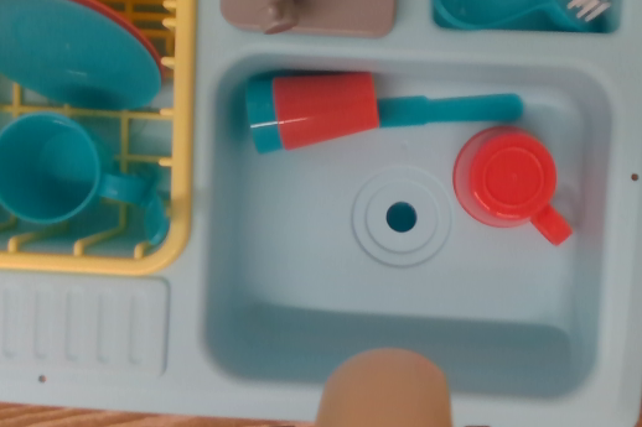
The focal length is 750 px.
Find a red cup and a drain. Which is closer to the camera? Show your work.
Red cup: at (505, 170), depth ≈ 39.6 cm
Drain: at (403, 206), depth ≈ 44.4 cm
Comparison: 39.6 < 44.4
Answer: red cup
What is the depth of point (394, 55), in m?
0.379
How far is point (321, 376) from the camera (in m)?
0.403
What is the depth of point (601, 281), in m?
0.387
